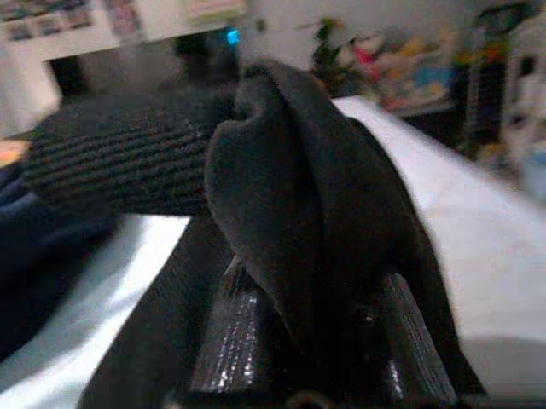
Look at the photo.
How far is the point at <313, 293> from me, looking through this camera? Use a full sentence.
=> By my estimate, the point at <313, 293> is 2.4 in from the camera.
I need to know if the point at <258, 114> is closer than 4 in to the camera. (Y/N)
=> Y
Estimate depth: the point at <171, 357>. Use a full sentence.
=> The picture puts the point at <171, 357> at a depth of 2.9 in.
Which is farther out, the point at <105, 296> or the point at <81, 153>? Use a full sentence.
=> Ranking the point at <105, 296> and the point at <81, 153> by depth, the farther comes out as the point at <105, 296>.
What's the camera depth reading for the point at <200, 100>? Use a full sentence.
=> The point at <200, 100> lies at roughly 2.6 in from the camera.
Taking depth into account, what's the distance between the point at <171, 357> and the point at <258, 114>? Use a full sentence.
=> The direct distance between the point at <171, 357> and the point at <258, 114> works out to 2.1 in.
